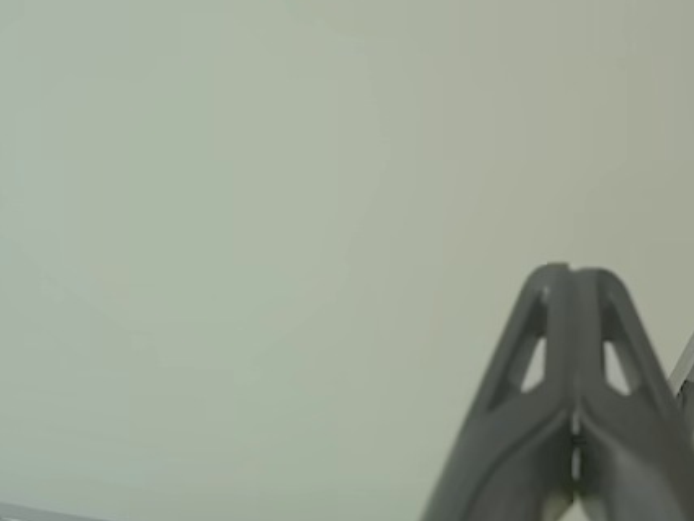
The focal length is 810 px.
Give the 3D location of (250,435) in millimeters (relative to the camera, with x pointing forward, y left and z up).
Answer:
(990, 103, -203)

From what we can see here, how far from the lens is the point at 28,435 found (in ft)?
3.331

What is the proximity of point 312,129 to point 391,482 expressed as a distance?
462mm

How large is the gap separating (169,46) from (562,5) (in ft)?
1.167

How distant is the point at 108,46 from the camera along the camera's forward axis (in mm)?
771

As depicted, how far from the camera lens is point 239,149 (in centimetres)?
80.8

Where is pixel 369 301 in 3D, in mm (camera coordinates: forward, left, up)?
(880, -29, -45)

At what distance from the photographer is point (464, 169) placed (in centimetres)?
78.9

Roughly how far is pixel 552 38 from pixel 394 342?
0.377 m

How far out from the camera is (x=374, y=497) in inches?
40.35

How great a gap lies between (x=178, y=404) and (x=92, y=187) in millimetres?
271

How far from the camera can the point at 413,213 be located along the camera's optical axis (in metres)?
0.820

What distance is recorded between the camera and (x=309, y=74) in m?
0.761

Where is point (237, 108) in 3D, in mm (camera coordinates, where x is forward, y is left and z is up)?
(787, 96, 142)

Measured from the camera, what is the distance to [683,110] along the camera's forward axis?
28.65 inches

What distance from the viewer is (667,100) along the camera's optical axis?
725 mm

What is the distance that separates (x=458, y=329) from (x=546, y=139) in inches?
9.50

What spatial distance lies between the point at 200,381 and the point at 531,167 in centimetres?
44.2
